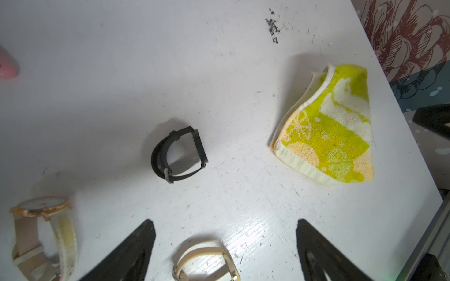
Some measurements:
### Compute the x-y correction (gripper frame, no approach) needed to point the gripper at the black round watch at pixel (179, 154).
Left by 5.6 cm / down by 2.1 cm.

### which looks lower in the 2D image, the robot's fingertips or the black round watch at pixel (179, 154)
The robot's fingertips.

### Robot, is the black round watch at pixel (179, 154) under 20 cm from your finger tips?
Yes.

